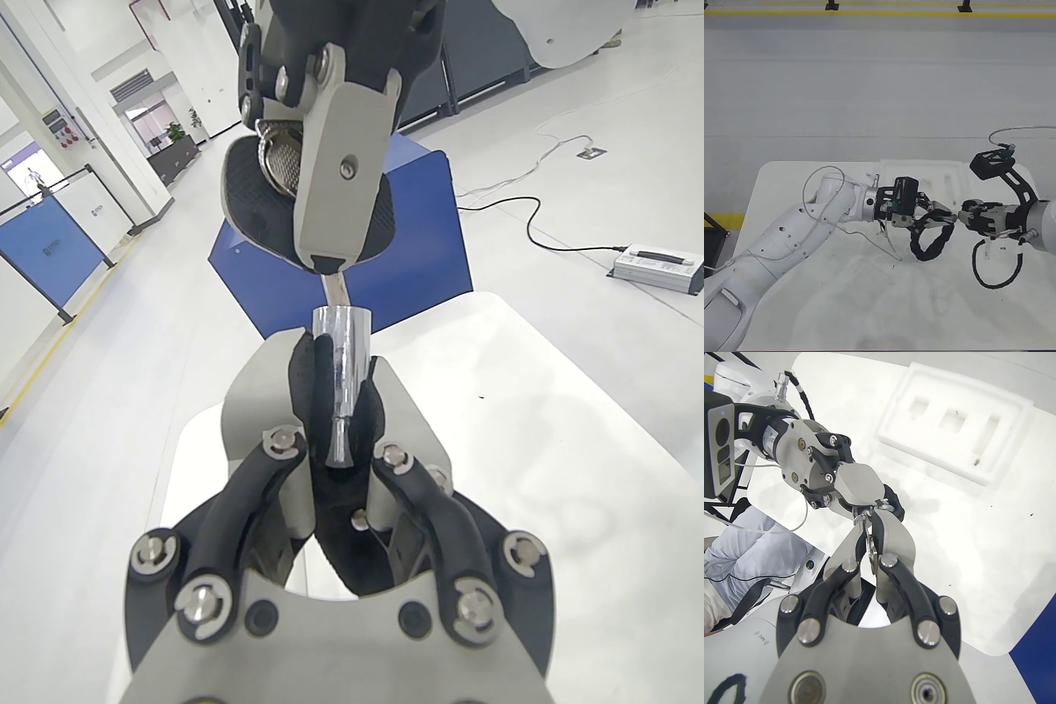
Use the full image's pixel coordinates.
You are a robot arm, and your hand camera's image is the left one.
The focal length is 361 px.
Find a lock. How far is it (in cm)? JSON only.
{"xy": [344, 342], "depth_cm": 11.1}
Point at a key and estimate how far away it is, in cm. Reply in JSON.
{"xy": [335, 288], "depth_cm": 11.7}
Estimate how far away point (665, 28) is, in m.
3.287
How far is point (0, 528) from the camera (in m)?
1.712
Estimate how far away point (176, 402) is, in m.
1.887
